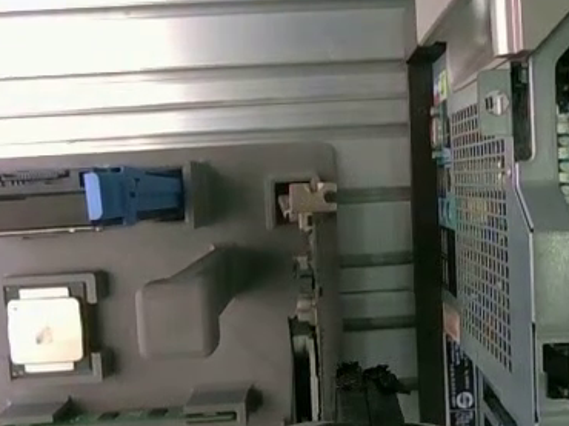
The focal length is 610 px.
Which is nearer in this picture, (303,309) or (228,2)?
(303,309)

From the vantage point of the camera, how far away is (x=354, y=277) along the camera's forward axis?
14.85 inches

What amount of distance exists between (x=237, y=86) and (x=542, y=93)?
20.5cm

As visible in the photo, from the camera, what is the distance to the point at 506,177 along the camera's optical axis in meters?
0.223

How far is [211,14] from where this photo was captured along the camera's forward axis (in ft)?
1.226

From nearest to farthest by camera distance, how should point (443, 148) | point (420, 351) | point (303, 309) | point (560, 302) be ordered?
point (560, 302) < point (303, 309) < point (443, 148) < point (420, 351)

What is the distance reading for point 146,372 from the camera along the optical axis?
1.242 feet

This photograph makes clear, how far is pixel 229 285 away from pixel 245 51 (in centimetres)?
14.3

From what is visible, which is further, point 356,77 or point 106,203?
point 356,77

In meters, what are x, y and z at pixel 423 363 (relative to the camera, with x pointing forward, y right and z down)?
(0.359, 0.084, 0.091)

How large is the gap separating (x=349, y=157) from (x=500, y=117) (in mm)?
162

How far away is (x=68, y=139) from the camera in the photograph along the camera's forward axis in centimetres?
38.4

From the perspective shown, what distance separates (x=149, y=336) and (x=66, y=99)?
0.206 meters

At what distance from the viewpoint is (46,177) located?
8.86 inches

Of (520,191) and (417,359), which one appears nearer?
(520,191)

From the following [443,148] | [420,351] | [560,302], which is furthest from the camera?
[420,351]

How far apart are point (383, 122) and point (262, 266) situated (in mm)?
116

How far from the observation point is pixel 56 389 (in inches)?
14.96

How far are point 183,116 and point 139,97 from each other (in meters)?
0.030

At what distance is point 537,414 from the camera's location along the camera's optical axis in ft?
0.675

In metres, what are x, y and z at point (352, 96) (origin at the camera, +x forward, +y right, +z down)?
(0.371, 0.043, -0.072)

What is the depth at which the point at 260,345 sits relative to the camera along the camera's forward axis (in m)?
0.376

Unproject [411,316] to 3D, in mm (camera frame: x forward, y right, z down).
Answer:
(376, 80, 65)
